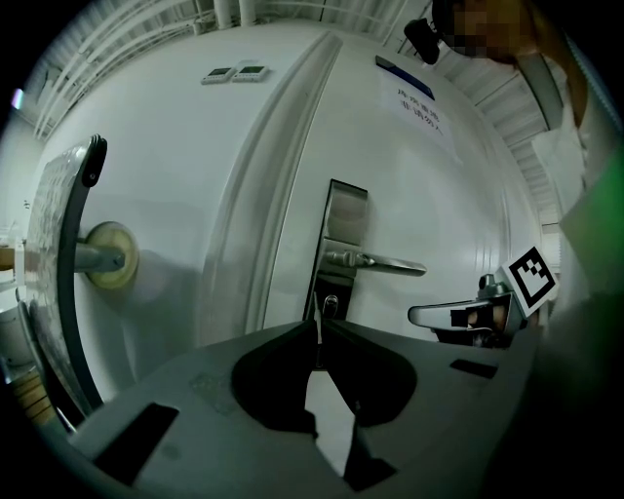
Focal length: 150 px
Camera distance of the spot at <295, 150>?
I'd say 23 cm.
Let me know the depth of the spot at <191, 249>.
Looks like 21 cm.
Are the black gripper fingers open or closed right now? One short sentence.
The gripper's fingertips look closed together.
Q: distance between the spot at <178, 273> and the spot at <323, 120>?
My estimate is 39 cm.
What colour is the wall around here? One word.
White
What is the depth value of the spot at <323, 120>?
Close to 24 cm.
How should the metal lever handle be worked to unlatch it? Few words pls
Grip the lever and push down
